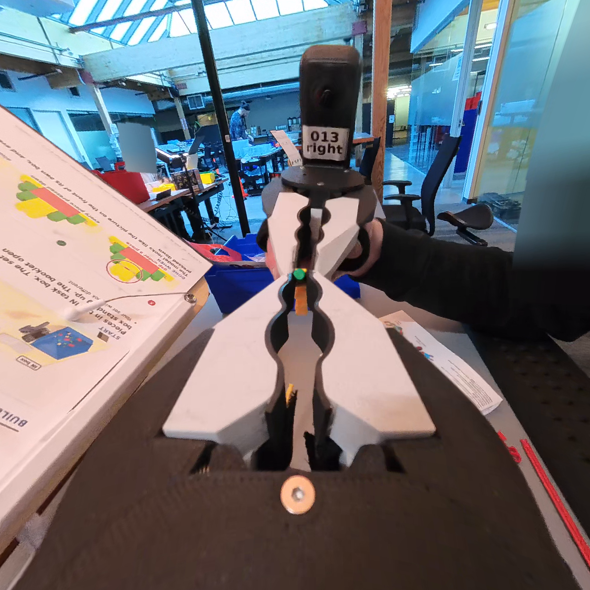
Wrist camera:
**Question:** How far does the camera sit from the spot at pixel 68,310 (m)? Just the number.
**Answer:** 0.205

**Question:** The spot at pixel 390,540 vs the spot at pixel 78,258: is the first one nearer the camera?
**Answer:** Yes.

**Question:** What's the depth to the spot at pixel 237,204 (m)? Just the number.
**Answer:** 1.589

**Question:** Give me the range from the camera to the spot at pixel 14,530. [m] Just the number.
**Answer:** 0.133

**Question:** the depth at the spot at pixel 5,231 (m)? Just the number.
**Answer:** 0.221

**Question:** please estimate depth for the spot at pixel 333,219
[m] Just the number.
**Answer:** 0.191

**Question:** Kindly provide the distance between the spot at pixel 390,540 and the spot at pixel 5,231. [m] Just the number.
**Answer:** 0.313

